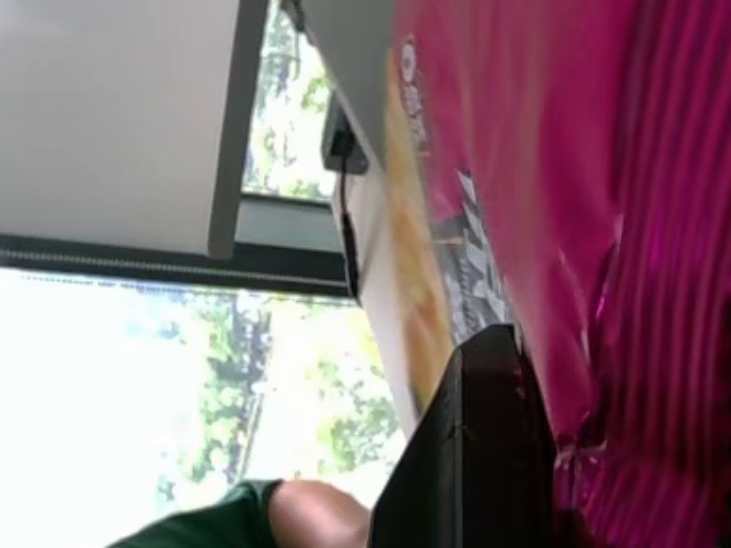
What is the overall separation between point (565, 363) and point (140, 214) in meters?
0.884

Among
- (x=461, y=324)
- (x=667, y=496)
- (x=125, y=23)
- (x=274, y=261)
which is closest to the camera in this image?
(x=667, y=496)

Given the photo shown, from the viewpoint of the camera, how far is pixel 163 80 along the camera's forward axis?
31.98 inches

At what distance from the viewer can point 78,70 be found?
0.800 m

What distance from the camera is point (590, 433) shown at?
6.1 cm

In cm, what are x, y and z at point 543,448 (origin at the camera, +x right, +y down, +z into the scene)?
(1.6, 1.6, 6.7)

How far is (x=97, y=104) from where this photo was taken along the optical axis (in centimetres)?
82.2

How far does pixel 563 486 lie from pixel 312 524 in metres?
0.812

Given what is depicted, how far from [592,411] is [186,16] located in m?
0.790

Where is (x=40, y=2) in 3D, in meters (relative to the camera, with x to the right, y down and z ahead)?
(-0.311, -0.262, 0.759)

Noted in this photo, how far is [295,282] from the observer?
3.308ft

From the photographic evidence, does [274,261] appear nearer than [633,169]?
No

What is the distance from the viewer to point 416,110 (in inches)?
5.47

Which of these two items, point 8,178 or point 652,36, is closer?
point 652,36

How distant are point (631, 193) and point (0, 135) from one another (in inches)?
34.88

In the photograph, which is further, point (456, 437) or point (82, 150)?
point (82, 150)

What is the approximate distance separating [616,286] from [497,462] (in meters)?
0.019

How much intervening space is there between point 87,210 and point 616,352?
90.4 cm

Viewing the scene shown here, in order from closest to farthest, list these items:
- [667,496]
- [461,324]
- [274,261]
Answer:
1. [667,496]
2. [461,324]
3. [274,261]

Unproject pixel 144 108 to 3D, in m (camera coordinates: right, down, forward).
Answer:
(-0.233, -0.176, 0.829)

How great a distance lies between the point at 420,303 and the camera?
0.176 m

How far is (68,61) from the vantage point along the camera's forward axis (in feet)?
2.604

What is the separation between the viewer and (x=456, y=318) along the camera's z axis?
0.136m
